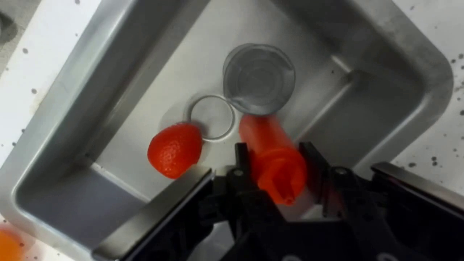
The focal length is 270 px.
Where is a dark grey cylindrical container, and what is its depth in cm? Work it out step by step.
Position in the image: (259, 81)
Opposite edges: (223, 76), (294, 83)
Size in the image = √((294 - 223)² + (83 - 76)²) = 71 px
Physical size ≈ 4.1 cm
Depth = focal length · physical size / size in the image = 270 · 4.1 / 71 = 15.6 cm
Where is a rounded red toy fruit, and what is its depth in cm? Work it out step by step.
Position in the image: (176, 150)
Opposite edges: (153, 167), (199, 129)
Size in the image = √((199 - 153)² + (167 - 129)²) = 60 px
Physical size ≈ 4.7 cm
Depth = focal length · physical size / size in the image = 270 · 4.7 / 60 = 21.1 cm
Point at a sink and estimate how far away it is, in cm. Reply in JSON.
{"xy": [192, 65], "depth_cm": 21.3}
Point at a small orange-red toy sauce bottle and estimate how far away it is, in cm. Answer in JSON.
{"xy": [273, 155], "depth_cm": 14.4}
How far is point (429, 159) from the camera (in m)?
0.163
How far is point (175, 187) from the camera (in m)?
0.113
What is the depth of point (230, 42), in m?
0.207
